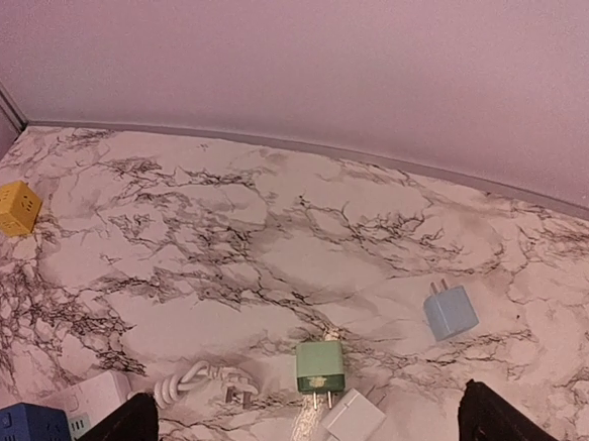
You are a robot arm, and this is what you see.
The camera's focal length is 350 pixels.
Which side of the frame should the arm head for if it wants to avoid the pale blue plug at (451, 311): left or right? left
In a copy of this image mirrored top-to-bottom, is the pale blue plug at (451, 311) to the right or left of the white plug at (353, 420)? right
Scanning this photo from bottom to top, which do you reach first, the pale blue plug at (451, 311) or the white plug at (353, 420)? the white plug
